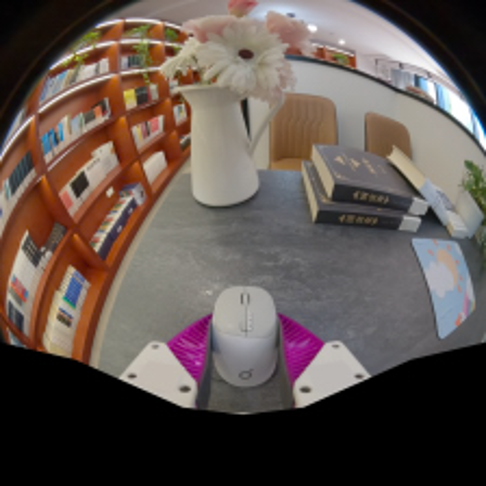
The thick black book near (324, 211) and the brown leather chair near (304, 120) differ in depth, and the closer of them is the thick black book.
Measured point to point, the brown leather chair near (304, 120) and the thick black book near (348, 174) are 910mm apart.
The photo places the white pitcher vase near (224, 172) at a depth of 285mm.
